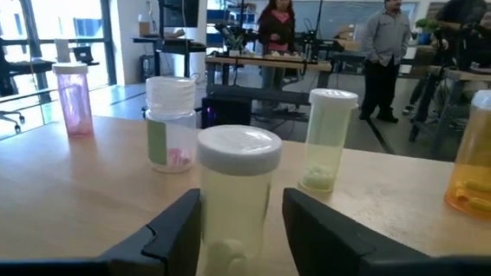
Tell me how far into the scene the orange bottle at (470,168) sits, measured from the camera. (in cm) 16.2 centimeters
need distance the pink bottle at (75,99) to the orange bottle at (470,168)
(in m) 0.289 meters
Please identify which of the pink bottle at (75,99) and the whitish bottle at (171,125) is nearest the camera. the whitish bottle
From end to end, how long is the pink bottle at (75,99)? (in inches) 2.4 inches
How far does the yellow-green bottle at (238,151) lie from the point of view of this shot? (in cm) 8.0 centimeters
